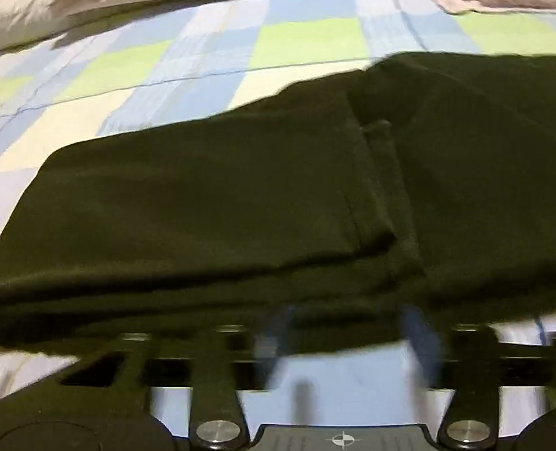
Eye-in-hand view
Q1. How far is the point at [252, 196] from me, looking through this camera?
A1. about 25.0 centimetres

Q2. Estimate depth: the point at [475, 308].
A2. about 18.1 centimetres

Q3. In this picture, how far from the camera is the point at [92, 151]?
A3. about 31.3 centimetres

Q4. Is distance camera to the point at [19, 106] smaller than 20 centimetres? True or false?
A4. false

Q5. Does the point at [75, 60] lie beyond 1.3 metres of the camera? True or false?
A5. false

